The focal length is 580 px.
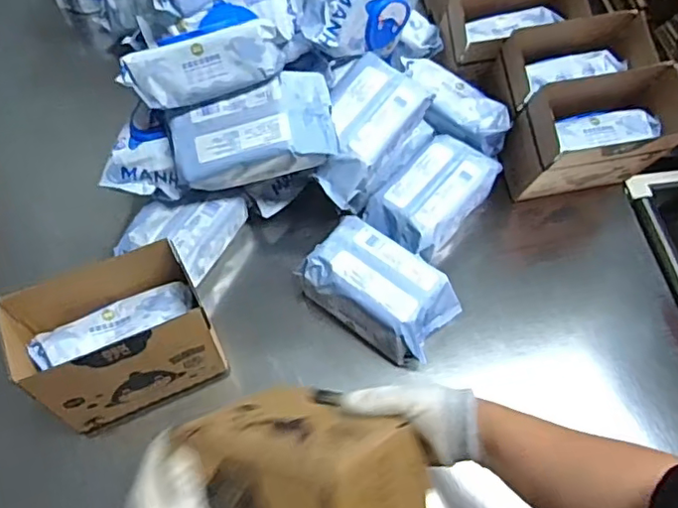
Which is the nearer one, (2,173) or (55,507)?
(55,507)

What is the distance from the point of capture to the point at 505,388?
71.7cm

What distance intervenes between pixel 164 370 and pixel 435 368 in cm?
33.6

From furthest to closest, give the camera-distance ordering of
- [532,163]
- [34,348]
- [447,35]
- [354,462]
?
[447,35] → [532,163] → [34,348] → [354,462]

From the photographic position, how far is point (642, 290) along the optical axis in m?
0.791

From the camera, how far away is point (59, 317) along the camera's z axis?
64.7 cm

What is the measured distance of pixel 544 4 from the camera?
2.898ft

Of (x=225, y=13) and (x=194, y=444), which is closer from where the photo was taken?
(x=194, y=444)

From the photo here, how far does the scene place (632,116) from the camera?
78.7cm

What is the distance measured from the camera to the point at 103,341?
629mm

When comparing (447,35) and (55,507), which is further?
(447,35)

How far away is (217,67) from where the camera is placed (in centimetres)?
65.9

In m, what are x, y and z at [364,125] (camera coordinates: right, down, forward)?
(0.033, -0.162, 0.726)

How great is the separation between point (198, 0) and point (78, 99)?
301mm

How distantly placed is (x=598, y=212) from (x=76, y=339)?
2.401 ft

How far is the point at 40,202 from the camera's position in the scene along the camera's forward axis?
833 millimetres

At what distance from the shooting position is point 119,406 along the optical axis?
2.162 ft

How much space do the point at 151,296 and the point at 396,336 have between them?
11.36 inches

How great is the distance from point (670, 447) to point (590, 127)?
1.342ft

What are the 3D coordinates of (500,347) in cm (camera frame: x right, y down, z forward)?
(20.9, 12.1, 74.4)

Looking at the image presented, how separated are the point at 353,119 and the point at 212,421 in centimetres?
40.2

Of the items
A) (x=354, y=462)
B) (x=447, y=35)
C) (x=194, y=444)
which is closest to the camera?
(x=354, y=462)

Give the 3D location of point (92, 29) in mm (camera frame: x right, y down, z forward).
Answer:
(-445, -406, 1039)
